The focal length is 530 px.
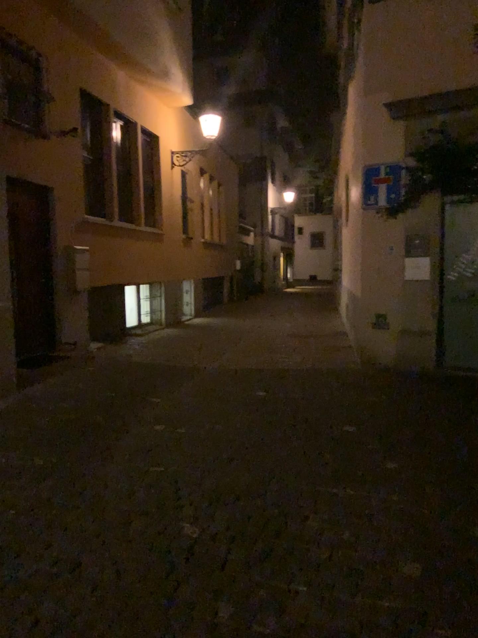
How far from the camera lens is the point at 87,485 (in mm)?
3521

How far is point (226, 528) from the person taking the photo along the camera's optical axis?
9.78ft

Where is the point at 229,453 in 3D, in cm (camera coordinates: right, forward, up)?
(-7, 405, -108)

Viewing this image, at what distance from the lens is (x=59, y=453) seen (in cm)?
406

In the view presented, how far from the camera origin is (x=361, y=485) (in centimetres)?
345

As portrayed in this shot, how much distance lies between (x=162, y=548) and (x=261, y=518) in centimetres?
61

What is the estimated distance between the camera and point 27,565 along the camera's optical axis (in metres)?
2.62

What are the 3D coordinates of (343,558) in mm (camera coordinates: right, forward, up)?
(536, 2684, -1248)

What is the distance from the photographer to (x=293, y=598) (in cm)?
240

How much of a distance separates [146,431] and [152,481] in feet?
3.40

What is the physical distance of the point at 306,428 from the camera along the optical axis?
455cm

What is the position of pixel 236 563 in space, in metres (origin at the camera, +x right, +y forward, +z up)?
(-0.01, 2.66, -1.26)

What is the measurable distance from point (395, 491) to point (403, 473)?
272 millimetres

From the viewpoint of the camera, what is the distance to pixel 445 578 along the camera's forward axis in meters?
2.50

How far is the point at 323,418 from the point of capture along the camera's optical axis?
4781mm
